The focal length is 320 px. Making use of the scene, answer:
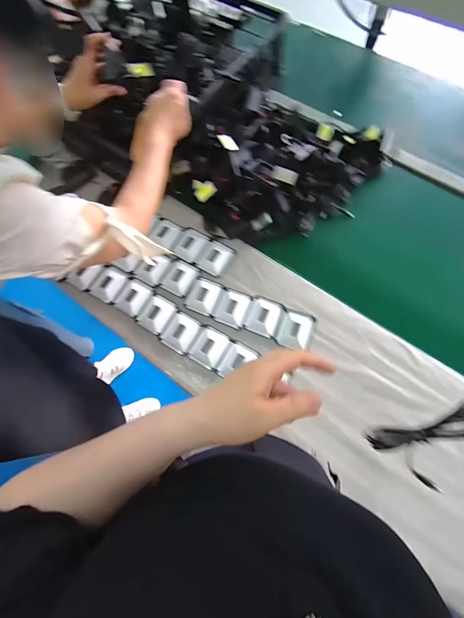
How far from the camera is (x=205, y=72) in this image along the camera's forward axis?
0.824 metres

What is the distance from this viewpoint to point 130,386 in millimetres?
1419

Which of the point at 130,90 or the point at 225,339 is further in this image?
the point at 130,90

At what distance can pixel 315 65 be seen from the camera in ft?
4.345

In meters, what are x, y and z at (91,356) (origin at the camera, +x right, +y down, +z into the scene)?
(-0.640, 0.216, 1.466)

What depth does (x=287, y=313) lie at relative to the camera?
0.675m

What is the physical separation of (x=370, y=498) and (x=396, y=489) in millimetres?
47

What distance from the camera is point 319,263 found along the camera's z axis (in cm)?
78.8

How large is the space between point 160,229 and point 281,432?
1.702 ft

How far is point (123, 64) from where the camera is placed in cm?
65.5

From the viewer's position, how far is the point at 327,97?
1.367 m

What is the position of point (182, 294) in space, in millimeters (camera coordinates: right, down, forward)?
(-109, -32, 708)

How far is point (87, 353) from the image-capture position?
4.794 ft

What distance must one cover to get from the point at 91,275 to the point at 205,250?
267 mm

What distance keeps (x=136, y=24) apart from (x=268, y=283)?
857mm

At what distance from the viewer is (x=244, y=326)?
671mm

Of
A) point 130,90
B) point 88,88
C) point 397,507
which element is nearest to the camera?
point 397,507

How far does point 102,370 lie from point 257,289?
3.101 feet

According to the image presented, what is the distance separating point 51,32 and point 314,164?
54.4cm

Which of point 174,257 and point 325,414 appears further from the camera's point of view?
point 174,257

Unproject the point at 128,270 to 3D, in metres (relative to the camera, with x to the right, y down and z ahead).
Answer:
(-0.239, -0.088, 0.744)

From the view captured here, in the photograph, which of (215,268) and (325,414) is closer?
(325,414)

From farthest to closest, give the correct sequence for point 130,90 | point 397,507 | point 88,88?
1. point 130,90
2. point 88,88
3. point 397,507
